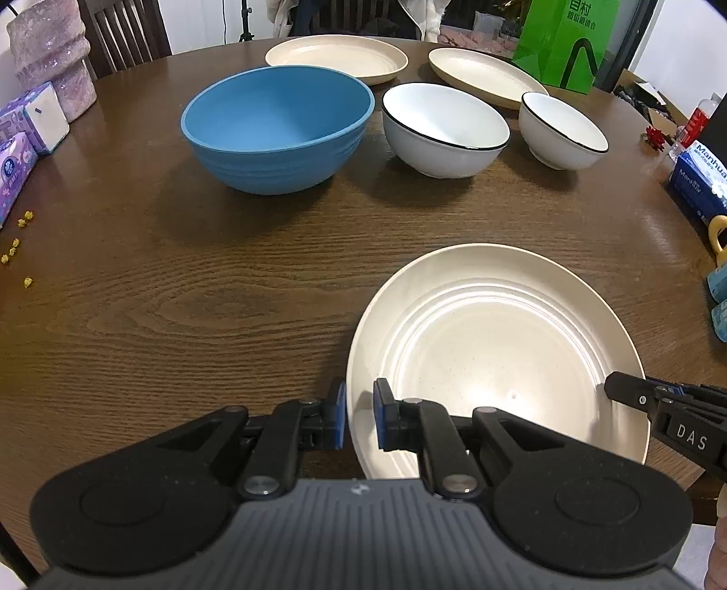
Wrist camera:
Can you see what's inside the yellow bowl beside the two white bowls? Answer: That bowl is blue, not yellow, and it's empty.
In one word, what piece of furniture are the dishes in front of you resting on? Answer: Table
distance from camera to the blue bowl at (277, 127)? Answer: 28.0 cm
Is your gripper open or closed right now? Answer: It's open.
